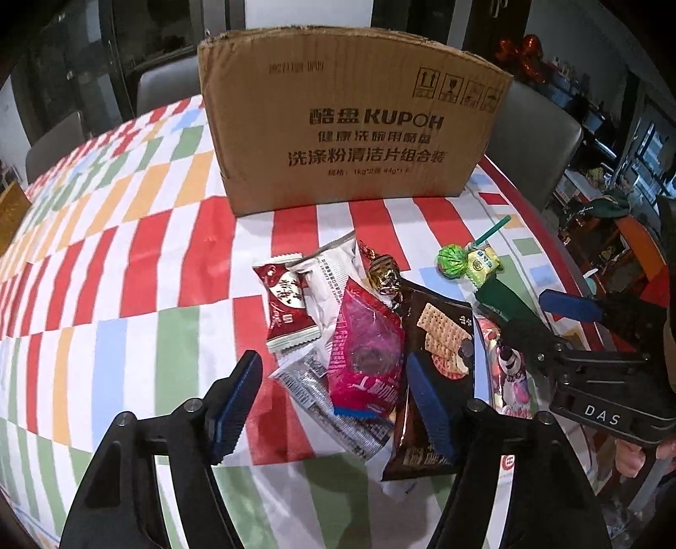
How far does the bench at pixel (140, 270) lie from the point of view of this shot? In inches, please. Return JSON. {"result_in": 7.0}
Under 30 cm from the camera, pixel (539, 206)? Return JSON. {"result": false}
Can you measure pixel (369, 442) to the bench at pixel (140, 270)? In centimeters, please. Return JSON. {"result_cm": 21.6}
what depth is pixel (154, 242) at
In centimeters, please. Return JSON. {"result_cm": 19.3}
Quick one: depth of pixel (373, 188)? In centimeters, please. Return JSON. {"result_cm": 21.5}
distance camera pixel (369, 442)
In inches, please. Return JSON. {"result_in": 4.6}
